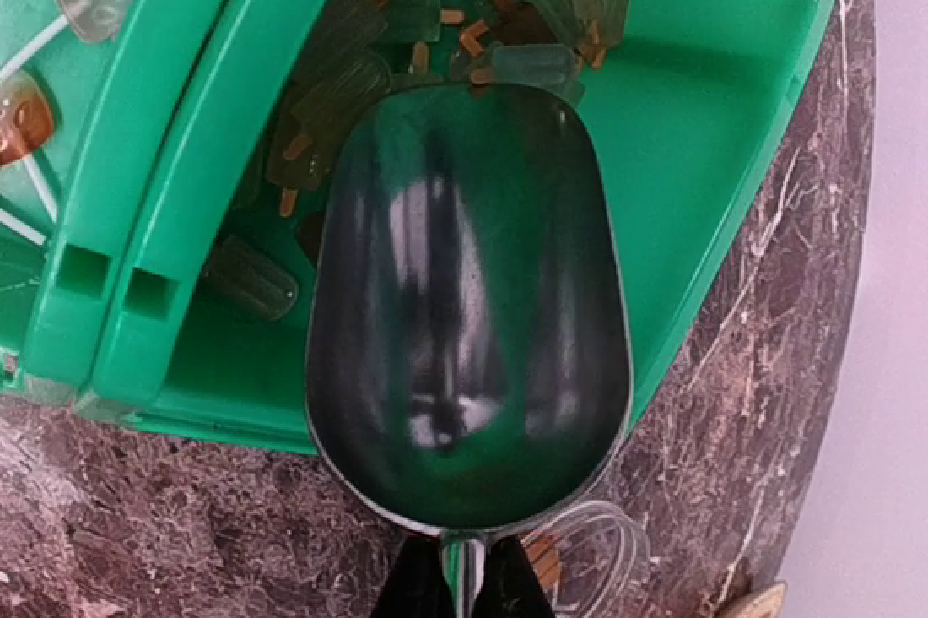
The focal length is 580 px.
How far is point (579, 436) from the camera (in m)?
0.090
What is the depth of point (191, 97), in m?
0.065
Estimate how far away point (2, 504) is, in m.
0.127
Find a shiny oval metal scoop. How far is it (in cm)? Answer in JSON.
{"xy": [469, 382], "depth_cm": 9.2}
